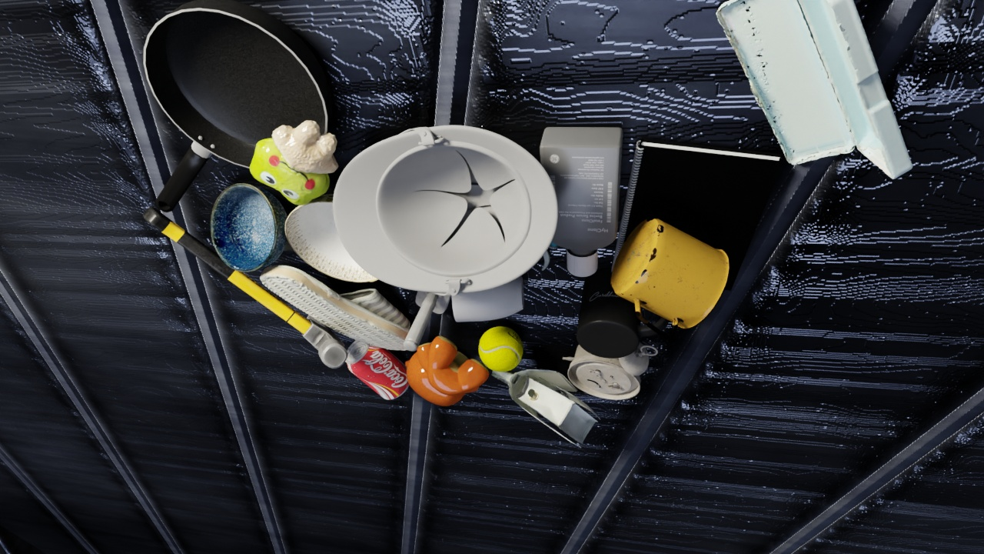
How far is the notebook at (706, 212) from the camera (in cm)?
81.1
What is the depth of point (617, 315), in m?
0.86
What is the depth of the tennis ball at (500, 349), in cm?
103.2
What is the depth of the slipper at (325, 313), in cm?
100.9
